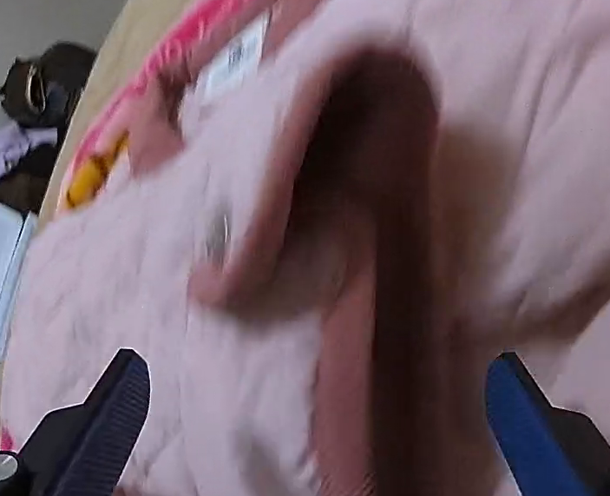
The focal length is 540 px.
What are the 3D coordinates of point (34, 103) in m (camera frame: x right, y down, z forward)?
(-1.141, -0.591, 1.972)

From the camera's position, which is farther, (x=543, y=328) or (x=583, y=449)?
(x=543, y=328)

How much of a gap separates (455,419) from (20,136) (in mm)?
1939

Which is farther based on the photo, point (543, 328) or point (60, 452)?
point (543, 328)

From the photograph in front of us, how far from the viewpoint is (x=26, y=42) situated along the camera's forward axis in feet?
7.616

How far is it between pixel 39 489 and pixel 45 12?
3085 millimetres

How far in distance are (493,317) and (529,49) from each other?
0.084m

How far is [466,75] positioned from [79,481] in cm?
15.9

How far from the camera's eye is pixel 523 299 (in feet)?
0.441

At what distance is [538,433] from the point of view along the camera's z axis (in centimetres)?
8.4

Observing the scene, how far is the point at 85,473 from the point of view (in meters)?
0.080

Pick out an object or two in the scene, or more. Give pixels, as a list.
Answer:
- dark-lined cuff (371, 261)

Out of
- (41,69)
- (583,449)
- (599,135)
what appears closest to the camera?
(583,449)

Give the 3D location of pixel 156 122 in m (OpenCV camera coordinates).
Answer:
(-0.123, -0.102, 0.420)

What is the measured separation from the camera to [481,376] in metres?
0.149

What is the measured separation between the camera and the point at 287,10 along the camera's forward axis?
13.08 inches

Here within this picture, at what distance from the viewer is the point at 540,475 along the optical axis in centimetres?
8.1

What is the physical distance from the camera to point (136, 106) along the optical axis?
602 millimetres
